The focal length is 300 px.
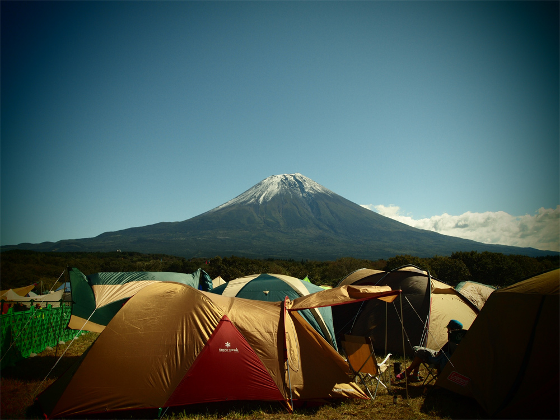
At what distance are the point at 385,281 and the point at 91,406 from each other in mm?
6437

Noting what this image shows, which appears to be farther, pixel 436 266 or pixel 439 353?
pixel 436 266

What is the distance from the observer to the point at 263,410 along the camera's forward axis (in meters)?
4.28

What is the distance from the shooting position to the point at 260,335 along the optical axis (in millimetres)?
4664

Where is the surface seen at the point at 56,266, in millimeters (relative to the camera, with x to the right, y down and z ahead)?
(-26168, 6665, 35406)

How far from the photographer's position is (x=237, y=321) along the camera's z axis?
4695 mm

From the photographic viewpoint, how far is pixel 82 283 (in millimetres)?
6227

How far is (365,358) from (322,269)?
31.1m

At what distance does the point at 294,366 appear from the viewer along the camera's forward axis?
14.9 ft

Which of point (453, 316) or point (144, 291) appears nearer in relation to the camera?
point (144, 291)

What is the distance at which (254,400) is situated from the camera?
4512 mm

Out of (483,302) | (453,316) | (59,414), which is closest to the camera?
(59,414)

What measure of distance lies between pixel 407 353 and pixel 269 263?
30.3 m

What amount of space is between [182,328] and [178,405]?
3.30 ft

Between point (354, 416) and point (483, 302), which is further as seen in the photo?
point (483, 302)

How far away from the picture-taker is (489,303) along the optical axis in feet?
15.0

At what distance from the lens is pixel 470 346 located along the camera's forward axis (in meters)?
4.53

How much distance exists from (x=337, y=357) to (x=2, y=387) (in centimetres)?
539

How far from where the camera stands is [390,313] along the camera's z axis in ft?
23.3

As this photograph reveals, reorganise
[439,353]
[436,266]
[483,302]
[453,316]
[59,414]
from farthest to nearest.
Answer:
[436,266] → [483,302] → [453,316] → [439,353] → [59,414]

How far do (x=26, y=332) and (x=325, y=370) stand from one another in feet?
22.0

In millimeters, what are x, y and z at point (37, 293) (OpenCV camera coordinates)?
(-16180, 5556, 20172)

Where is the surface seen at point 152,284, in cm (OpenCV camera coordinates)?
(-226, 131, 533)
